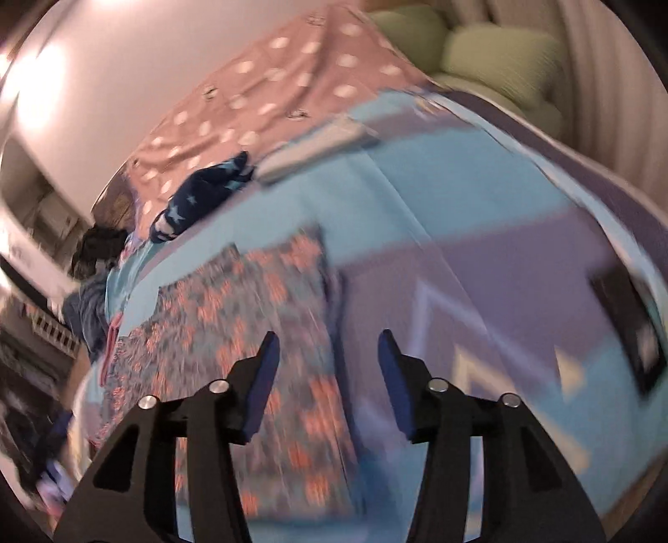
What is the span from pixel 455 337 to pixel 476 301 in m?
0.034

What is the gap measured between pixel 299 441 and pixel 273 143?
0.846 metres

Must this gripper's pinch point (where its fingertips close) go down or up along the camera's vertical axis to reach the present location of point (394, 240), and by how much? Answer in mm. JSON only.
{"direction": "up", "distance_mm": 65}

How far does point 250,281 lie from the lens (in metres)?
0.267

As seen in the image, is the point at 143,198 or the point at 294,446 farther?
the point at 143,198

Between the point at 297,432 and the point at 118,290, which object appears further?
the point at 118,290

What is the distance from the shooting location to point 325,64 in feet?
2.596

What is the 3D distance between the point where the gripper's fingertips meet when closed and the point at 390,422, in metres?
0.065

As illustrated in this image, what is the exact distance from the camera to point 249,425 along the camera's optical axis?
66mm

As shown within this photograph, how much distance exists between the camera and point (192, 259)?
0.387m

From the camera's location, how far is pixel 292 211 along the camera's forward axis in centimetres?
32.4

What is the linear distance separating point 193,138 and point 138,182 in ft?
1.444

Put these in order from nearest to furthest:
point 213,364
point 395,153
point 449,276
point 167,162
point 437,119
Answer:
point 449,276, point 213,364, point 395,153, point 437,119, point 167,162

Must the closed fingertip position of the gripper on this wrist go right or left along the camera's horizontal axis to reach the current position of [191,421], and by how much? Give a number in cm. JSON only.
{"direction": "left", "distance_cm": 4.1}

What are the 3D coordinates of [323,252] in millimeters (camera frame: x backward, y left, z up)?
(-247, 7, 19)

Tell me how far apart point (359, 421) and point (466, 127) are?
46.9cm

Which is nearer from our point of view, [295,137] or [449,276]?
[449,276]

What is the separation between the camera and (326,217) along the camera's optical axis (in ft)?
0.932

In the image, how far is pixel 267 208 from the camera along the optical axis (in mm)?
361

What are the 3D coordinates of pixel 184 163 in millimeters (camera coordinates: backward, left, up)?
(-976, 674, 504)

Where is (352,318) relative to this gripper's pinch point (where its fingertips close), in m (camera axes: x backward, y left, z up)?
(-0.065, -0.016, 0.002)

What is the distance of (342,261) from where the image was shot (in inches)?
9.18

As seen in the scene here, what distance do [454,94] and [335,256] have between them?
0.610 m

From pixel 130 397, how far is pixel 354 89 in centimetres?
104.7

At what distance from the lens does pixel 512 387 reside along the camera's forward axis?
116 mm

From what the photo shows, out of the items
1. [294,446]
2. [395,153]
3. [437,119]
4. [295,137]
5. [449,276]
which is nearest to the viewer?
[294,446]

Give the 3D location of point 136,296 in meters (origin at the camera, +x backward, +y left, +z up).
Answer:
(-0.457, 0.436, -0.053)
